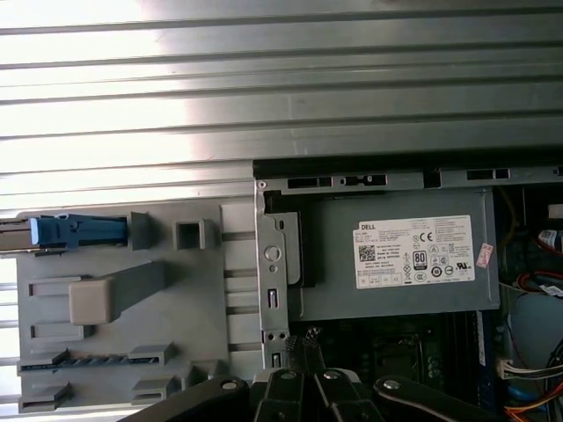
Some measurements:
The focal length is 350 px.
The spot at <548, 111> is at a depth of 0.39 metres.
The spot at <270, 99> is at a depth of 0.38 metres.
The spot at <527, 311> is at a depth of 0.37 metres.
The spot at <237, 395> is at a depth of 0.10 metres.
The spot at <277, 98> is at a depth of 0.38 metres.
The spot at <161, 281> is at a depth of 0.36 metres.
